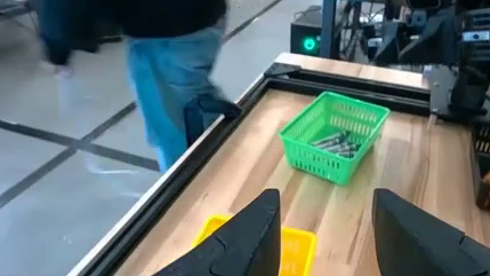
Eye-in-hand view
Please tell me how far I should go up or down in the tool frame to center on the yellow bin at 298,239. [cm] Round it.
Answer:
16 cm down
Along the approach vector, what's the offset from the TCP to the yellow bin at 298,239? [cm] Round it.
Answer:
21 cm
